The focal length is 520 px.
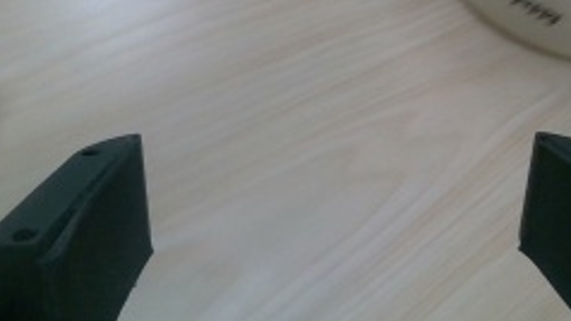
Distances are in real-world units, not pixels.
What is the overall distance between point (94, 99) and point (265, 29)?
0.298 feet

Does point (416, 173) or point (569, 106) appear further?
point (569, 106)

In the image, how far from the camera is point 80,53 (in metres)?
0.233

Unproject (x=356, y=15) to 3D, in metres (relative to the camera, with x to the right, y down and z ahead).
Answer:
(0.038, -0.078, 0.277)

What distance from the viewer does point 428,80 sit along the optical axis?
0.256m

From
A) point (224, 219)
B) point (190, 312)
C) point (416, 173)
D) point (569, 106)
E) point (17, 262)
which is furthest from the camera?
point (569, 106)

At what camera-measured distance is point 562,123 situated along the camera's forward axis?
0.252m

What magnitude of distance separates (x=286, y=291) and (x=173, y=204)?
0.053m

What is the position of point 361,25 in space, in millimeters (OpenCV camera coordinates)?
(40, -72, 273)

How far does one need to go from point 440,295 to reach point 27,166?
6.30 inches

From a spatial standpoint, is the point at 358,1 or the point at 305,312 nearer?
the point at 305,312

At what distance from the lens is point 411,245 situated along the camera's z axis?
20.1 cm

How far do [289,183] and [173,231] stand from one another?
49 millimetres

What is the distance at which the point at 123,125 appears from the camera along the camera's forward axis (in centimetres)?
21.3

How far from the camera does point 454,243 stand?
0.204 m

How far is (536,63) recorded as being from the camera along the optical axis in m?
0.276

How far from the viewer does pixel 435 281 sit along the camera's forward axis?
0.634 ft

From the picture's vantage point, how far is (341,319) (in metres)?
0.180

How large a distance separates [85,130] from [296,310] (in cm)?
10.9

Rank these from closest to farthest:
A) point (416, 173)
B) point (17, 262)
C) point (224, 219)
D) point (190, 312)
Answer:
point (17, 262) → point (190, 312) → point (224, 219) → point (416, 173)

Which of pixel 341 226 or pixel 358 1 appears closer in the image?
pixel 341 226

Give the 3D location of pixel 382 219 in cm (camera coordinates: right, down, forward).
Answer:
(3.8, 2.3, 20.6)

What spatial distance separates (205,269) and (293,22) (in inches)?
5.57
